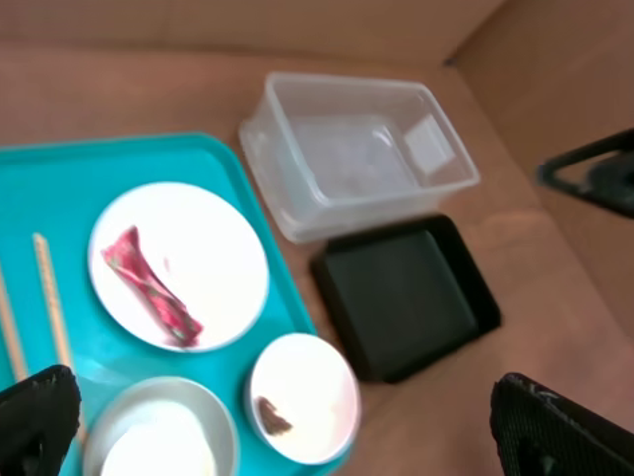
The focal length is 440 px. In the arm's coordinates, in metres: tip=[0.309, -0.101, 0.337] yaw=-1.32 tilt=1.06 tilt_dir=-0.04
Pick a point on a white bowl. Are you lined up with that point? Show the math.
White bowl: pixel (302, 377)
Spot straight below the gripper: (96, 461)
Error right in the image ≈ 0.193 m
Error up in the image ≈ 0.089 m
Image right, in the arm's axes = (cos(yaw), sin(yaw)) = (cos(-1.32), sin(-1.32)) = (0.248, -0.969)
Image up, in the arm's axes = (-sin(yaw), cos(yaw)) = (0.969, 0.248)
Move = error right × image right + error up × image up = 0.193 × (0.248, -0.969) + 0.089 × (0.969, 0.248) = (0.134, -0.165) m
Target = tip + move = (0.309, -0.101) + (0.134, -0.165) = (0.443, -0.266) m
Length of the move = √(0.134² + (-0.165)²) = 0.213 m
Lined up (within 0.02 m)? 0.213 ≥ 0.02, so no
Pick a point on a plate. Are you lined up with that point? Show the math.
Plate: pixel (200, 246)
Spot straight below the gripper: (96, 461)
Error right in the image ≈ 0.066 m
Error up in the image ≈ 0.220 m
Image right, in the arm's axes = (cos(yaw), sin(yaw)) = (cos(-1.32), sin(-1.32)) = (0.248, -0.969)
Image up, in the arm's axes = (-sin(yaw), cos(yaw)) = (0.969, 0.248)
Move = error right × image right + error up × image up = 0.066 × (0.248, -0.969) + 0.220 × (0.969, 0.248) = (0.230, -0.009) m
Target = tip + move = (0.309, -0.101) + (0.230, -0.009) = (0.539, -0.110) m
Length of the move = √(0.230² + (-0.009)²) = 0.230 m
Lined up (within 0.02 m)? 0.230 ≥ 0.02, so no
